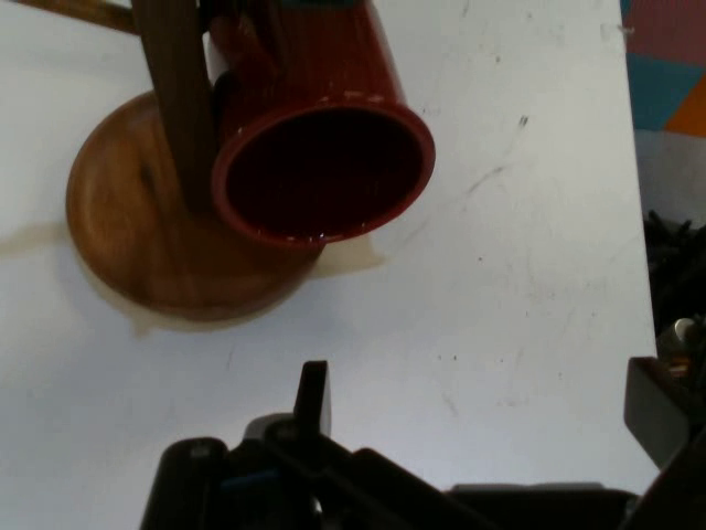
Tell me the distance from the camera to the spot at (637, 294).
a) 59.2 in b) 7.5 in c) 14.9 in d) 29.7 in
c) 14.9 in
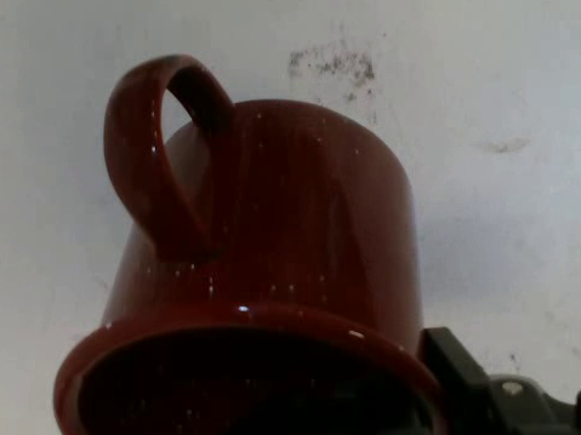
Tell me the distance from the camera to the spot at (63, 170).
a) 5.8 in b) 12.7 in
b) 12.7 in
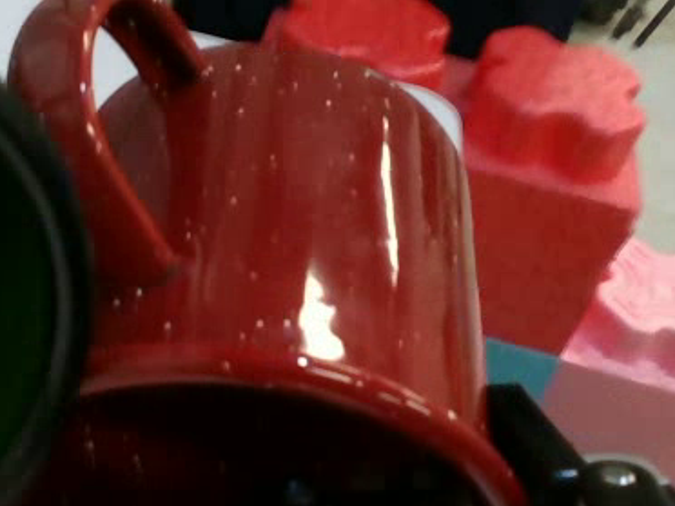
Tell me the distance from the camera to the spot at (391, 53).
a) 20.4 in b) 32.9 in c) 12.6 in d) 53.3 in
b) 32.9 in
